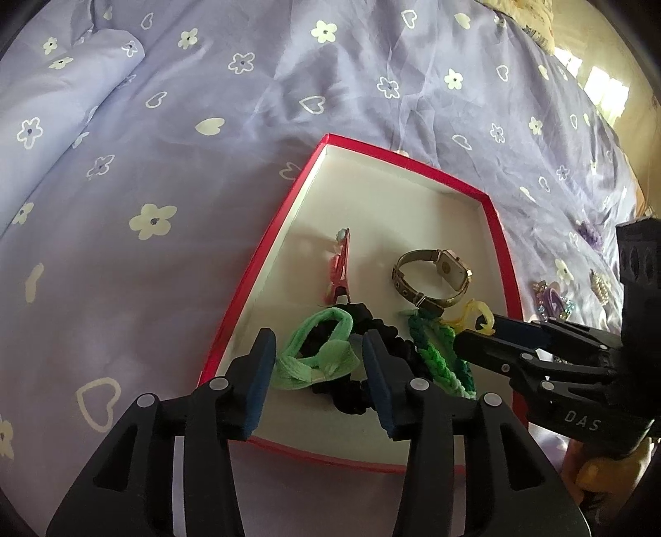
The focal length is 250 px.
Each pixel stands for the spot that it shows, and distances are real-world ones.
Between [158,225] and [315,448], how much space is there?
197 mm

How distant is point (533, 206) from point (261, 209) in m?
0.41

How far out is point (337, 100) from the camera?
0.989 feet

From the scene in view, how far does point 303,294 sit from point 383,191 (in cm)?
14.8

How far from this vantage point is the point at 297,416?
0.12 metres

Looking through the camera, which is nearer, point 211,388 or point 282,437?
point 211,388

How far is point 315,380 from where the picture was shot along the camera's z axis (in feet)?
0.38

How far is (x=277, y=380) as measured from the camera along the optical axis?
0.392 ft

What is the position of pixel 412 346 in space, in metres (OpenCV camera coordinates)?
(0.061, 0.048, 0.152)

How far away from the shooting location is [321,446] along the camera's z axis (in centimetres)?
11.6

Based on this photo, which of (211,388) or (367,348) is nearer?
(211,388)

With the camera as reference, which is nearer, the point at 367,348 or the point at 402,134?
the point at 367,348

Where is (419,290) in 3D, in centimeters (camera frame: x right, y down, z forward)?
(8.0, 1.5, 19.1)

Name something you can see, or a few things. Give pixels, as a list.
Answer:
- green hair tie (318,355)

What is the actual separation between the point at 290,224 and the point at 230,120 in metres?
0.19

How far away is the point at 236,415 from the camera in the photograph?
6.8 centimetres

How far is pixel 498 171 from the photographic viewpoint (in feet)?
1.02

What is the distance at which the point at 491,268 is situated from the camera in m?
0.21
